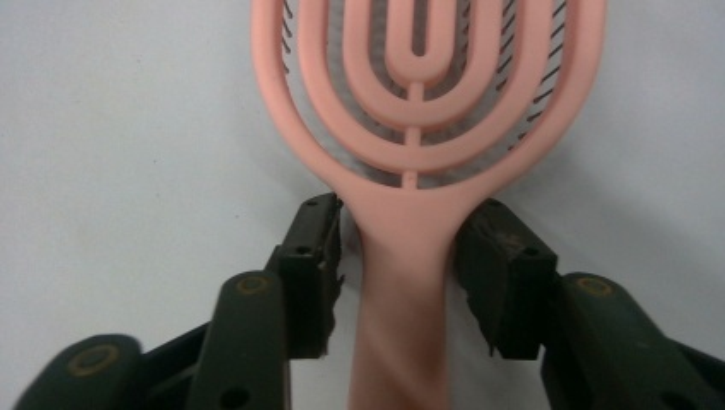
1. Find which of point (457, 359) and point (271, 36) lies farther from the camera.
Point (457, 359)
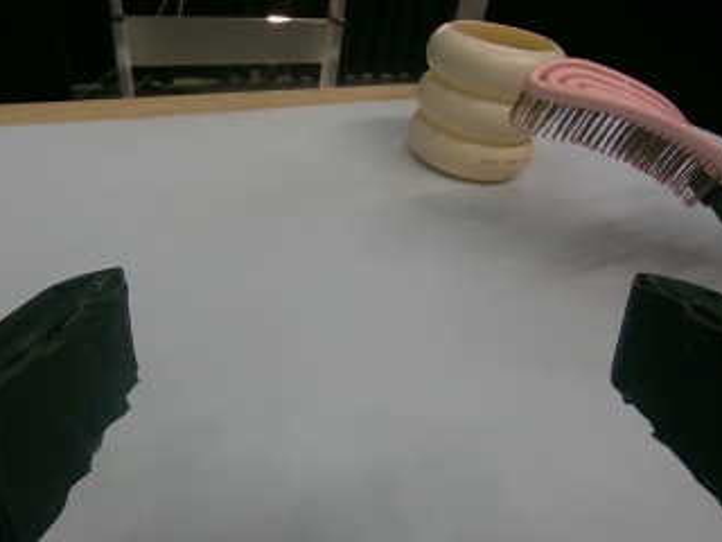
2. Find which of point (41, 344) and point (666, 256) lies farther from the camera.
Point (666, 256)
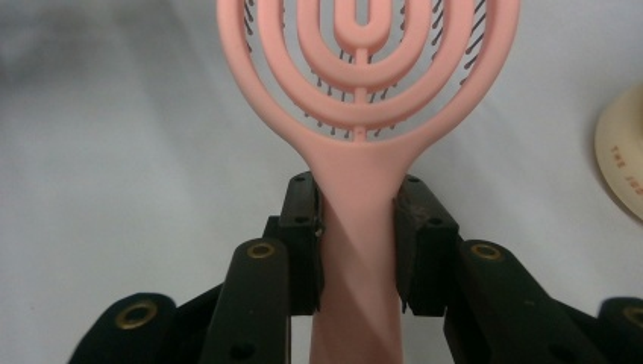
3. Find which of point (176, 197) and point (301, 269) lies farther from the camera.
Point (176, 197)
